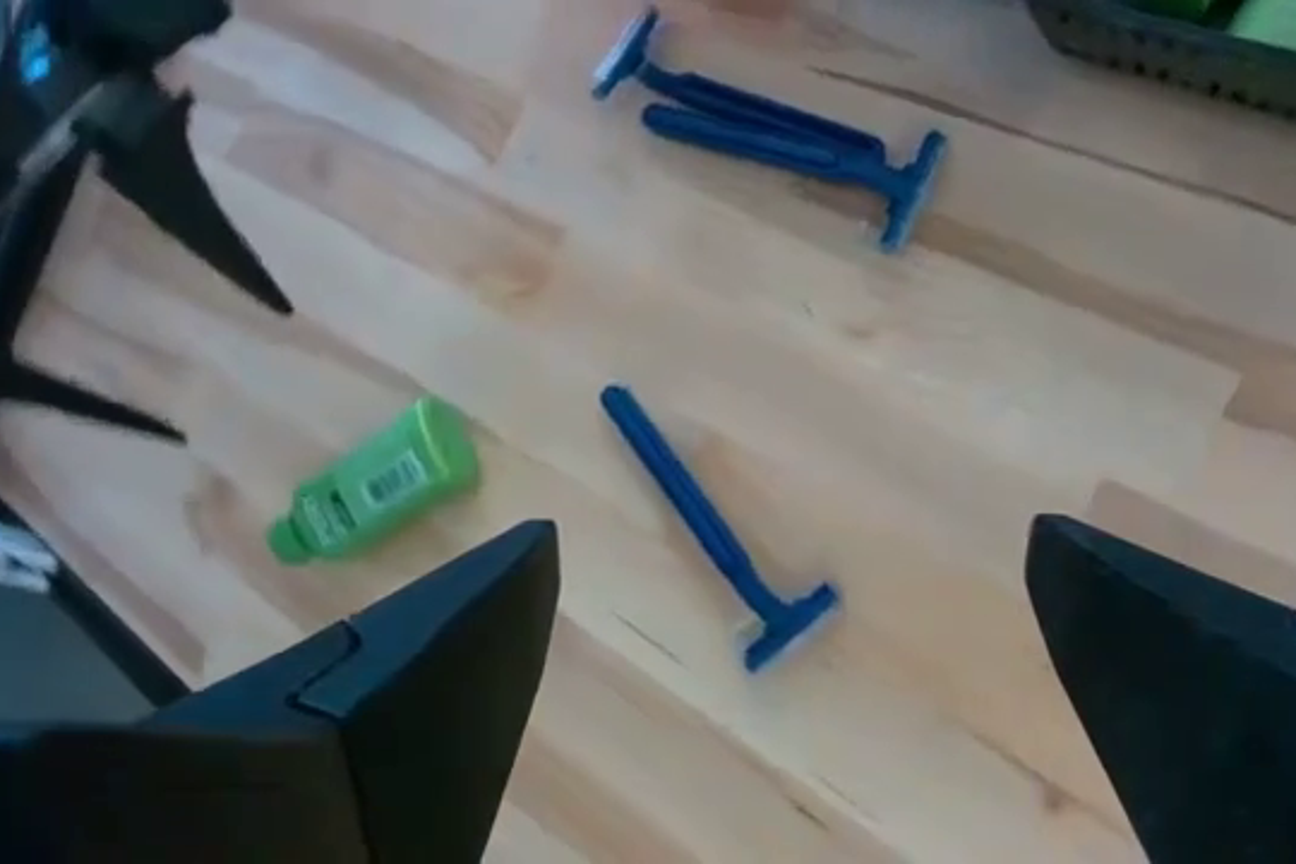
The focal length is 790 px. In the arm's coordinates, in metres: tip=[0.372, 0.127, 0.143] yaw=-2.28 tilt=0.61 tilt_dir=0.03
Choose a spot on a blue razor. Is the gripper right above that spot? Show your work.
Blue razor: at (728, 121)
Where the gripper would land: (977, 525)
Offset right in the image ≈ -0.085 m
Offset up in the image ≈ 0.146 m
Image right, in the arm's axes = (cos(yaw), sin(yaw)) = (cos(-2.28), sin(-2.28)) = (-0.651, -0.759)
Image up, in the arm's axes = (-sin(yaw), cos(yaw)) = (0.759, -0.651)
Move = offset right × image right + offset up × image up = -0.085 × (-0.651, -0.759) + 0.146 × (0.759, -0.651) = (0.166, -0.031) m
Goal = tip + move = (0.372, 0.127) + (0.166, -0.031) = (0.538, 0.096) m
Length of the move = √(0.166² + (-0.031)²) = 0.169 m
Lined up (within 0.02 m)? 0.169 ≥ 0.02, so no
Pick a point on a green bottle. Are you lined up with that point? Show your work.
Green bottle: at (414, 466)
Where the gripper would land: (977, 525)
Offset right in the image ≈ -0.203 m
Offset up in the image ≈ 0.019 m
Image right, in the arm's axes = (cos(yaw), sin(yaw)) = (cos(-2.28), sin(-2.28)) = (-0.651, -0.759)
Image up, in the arm's axes = (-sin(yaw), cos(yaw)) = (0.759, -0.651)
Move = offset right × image right + offset up × image up = -0.203 × (-0.651, -0.759) + 0.019 × (0.759, -0.651) = (0.147, 0.142) m
Goal = tip + move = (0.372, 0.127) + (0.147, 0.142) = (0.519, 0.269) m
Length of the move = √(0.147² + 0.142²) = 0.204 m
Lined up (within 0.02 m)? 0.204 ≥ 0.02, so no
